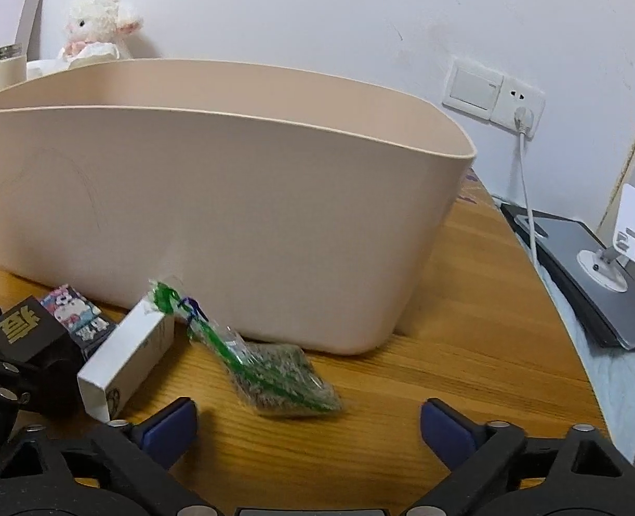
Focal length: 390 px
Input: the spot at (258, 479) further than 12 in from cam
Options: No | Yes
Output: No
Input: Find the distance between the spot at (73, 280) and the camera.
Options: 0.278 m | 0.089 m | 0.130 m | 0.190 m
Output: 0.190 m
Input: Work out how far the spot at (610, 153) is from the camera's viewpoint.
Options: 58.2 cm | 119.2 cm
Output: 58.2 cm
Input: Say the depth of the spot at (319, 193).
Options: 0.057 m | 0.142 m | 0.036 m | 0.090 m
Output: 0.142 m
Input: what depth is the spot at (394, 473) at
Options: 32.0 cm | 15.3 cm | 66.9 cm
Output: 15.3 cm
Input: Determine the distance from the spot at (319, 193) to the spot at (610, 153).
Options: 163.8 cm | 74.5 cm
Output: 74.5 cm
